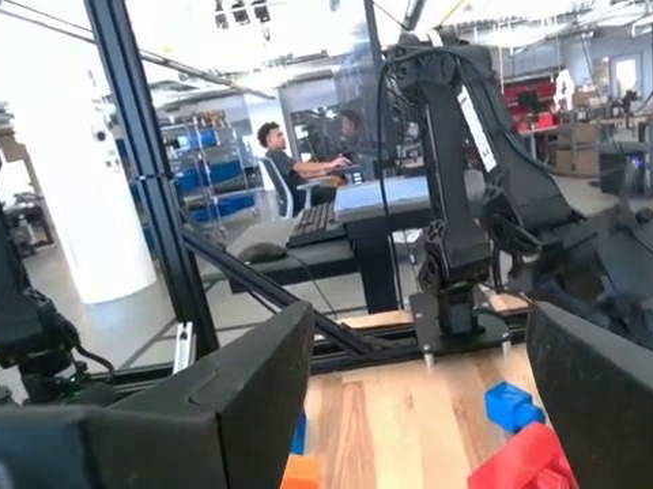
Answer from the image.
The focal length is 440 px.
Sliding the orange block at (302, 467) away from the red block at (527, 466)? Push it left or right, as the camera sees it?
left
From the camera's view, which way would the blue block at (512, 409) have to be slid to move it toward the gripper, right or left?
left
If a scanner moves across this frame left to right, which of the blue block at (512, 409) or the orange block at (302, 467) gets scanned earlier?
the orange block
